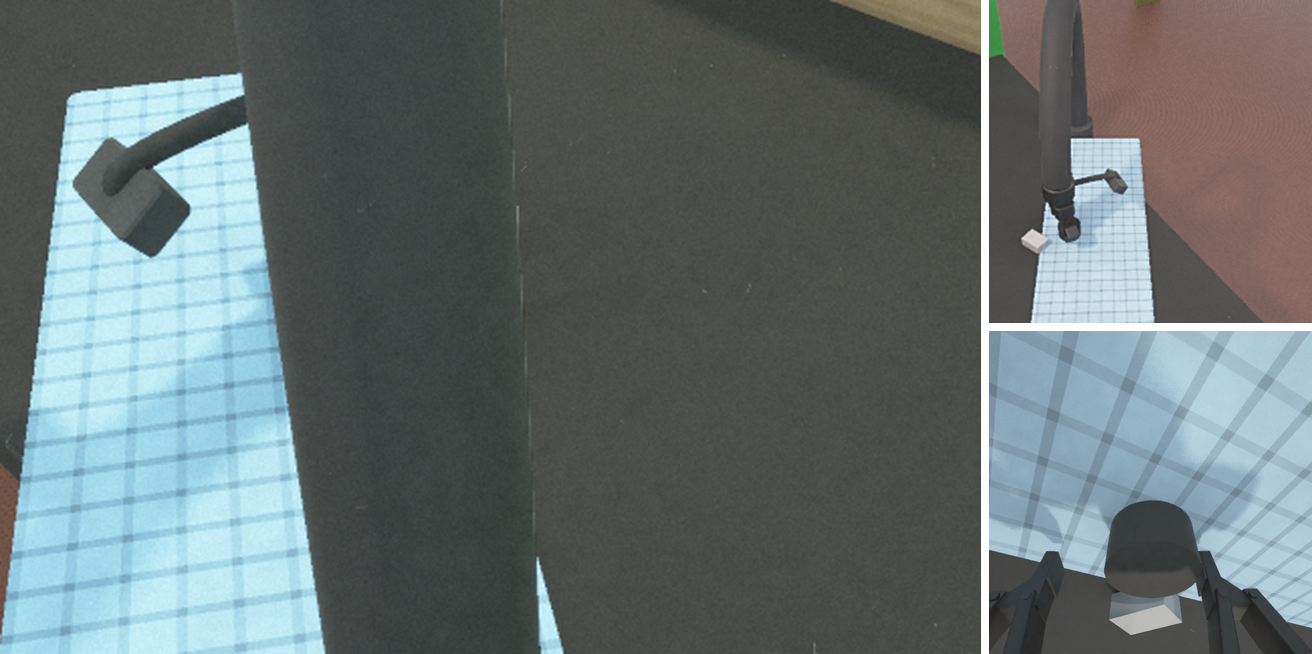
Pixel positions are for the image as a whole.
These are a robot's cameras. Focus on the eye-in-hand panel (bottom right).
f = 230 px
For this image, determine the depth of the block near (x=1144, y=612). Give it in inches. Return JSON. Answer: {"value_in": 6.6}
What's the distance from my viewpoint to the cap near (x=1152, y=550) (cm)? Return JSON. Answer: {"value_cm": 10.9}
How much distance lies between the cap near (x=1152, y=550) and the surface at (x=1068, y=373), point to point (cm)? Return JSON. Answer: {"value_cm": 8.4}
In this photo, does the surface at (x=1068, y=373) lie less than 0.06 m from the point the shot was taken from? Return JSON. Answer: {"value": false}
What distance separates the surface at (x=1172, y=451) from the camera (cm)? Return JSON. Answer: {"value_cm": 11.0}
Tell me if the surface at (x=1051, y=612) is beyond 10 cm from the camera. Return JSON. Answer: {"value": true}
